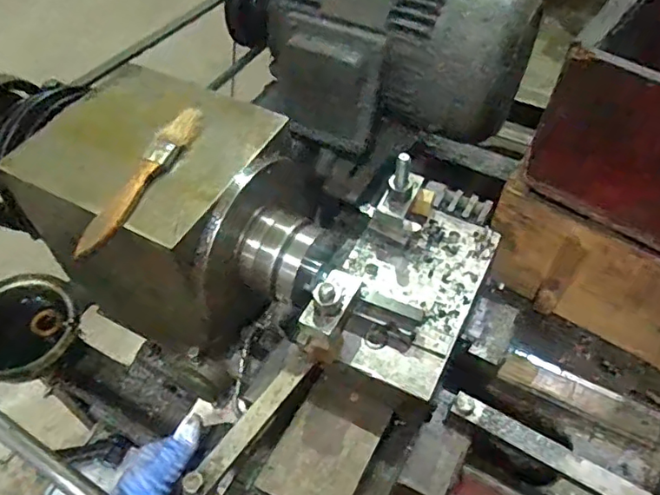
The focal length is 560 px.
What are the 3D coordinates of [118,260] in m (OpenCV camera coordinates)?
(-0.205, 0.012, 0.541)

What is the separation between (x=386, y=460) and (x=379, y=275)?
149 millimetres

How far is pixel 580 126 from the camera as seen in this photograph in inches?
19.61

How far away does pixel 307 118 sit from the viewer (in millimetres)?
672

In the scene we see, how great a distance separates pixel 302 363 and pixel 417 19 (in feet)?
1.295

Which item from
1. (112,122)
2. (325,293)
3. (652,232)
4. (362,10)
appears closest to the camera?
(325,293)

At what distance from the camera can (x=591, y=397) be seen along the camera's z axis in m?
0.487

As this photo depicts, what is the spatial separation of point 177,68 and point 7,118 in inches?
9.90

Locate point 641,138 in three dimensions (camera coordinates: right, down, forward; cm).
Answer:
(26.4, -9.2, 47.3)

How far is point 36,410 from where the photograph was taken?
4.507 ft

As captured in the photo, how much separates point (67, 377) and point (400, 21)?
0.551 meters

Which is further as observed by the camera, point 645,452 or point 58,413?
point 58,413

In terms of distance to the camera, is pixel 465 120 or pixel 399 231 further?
pixel 465 120

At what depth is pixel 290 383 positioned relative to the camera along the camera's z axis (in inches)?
17.44

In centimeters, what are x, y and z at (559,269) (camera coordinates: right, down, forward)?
(25.9, 2.5, 62.8)

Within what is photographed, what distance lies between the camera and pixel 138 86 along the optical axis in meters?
0.494

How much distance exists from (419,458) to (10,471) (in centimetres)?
122.3

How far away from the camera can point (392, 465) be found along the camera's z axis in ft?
1.419

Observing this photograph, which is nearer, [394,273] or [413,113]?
[394,273]

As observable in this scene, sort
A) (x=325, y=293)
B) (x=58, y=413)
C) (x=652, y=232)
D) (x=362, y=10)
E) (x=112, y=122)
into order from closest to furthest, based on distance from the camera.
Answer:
1. (x=325, y=293)
2. (x=112, y=122)
3. (x=652, y=232)
4. (x=362, y=10)
5. (x=58, y=413)

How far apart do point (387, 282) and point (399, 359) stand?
0.072 meters

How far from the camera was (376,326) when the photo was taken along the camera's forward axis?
0.446m

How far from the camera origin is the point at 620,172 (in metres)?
0.503
